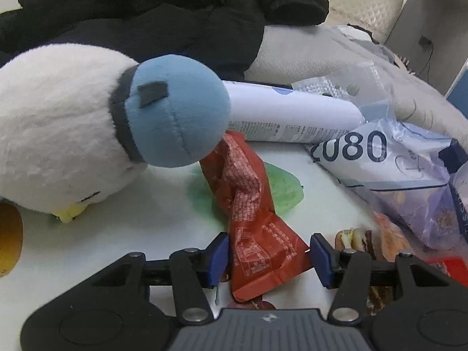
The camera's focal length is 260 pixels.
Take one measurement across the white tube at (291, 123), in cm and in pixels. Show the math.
Actual size ≈ 5.4 cm
Edge pixels: (290, 142), (295, 91)
Apparent size = √((295 − 290)² + (142 − 91)²) = 51 px
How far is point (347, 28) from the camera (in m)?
0.937
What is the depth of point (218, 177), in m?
0.171
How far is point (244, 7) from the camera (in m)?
0.357
